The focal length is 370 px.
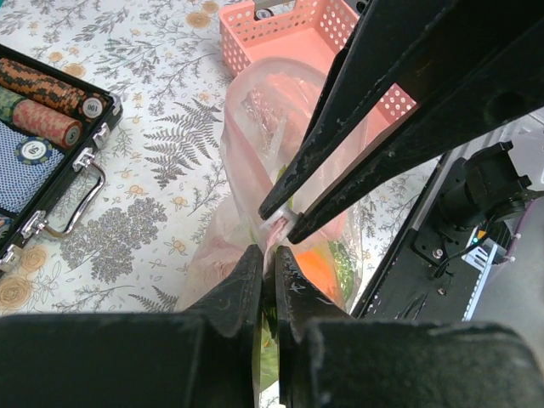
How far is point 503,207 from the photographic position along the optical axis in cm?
44.3

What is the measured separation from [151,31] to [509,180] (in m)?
0.56

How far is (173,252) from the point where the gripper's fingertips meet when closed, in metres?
0.34

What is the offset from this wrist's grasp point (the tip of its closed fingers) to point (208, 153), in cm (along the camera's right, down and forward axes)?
(-8.9, -9.3, 37.5)

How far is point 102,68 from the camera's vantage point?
54.8 cm

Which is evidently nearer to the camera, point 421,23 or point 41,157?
point 421,23

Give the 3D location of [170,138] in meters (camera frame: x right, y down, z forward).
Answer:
(-0.145, -0.094, 0.523)

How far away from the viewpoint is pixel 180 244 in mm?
464

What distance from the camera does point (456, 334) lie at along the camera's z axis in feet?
0.11

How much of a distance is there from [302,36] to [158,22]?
0.24 metres

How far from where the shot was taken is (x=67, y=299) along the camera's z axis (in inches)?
16.31

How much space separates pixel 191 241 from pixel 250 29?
34.0 centimetres

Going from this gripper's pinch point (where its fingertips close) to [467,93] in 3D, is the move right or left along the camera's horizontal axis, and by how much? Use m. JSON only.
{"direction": "right", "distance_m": 0.050}

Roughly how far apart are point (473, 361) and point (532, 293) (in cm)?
63.3

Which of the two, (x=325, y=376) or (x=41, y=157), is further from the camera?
(x=41, y=157)

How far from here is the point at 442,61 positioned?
102mm

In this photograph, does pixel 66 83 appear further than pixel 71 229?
Yes

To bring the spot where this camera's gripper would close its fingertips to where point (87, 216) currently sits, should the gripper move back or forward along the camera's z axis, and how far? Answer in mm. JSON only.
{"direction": "forward", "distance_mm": 307}

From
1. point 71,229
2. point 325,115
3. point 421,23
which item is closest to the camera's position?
point 421,23

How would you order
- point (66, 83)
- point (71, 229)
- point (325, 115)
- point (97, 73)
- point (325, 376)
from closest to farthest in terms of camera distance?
point (325, 376), point (325, 115), point (71, 229), point (66, 83), point (97, 73)

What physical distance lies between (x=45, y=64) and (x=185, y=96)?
0.617 ft

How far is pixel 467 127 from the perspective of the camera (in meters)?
0.10

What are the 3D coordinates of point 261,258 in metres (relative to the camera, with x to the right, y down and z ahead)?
(-0.004, 0.019, 0.127)

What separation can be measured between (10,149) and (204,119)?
0.814 ft

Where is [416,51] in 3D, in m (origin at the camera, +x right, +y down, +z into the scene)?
(0.037, -0.039, 0.094)

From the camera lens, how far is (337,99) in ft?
0.35

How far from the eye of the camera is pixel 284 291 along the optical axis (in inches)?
3.79
